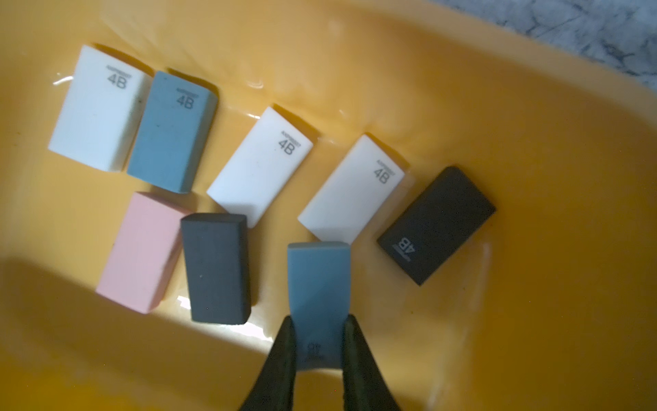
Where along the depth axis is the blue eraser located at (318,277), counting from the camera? 8.6 centimetres
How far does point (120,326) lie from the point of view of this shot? 11.3 centimetres
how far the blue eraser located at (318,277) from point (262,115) 6.5 centimetres
